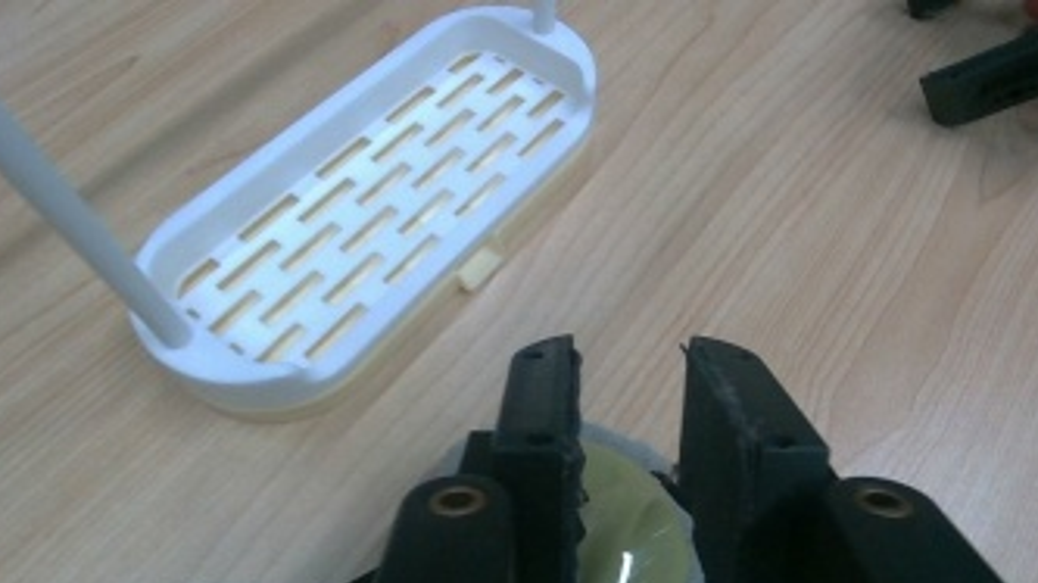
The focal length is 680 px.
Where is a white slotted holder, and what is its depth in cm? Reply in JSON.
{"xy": [307, 250], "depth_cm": 20.4}
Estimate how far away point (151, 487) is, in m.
0.184
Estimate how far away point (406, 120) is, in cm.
22.9
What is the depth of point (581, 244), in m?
0.226
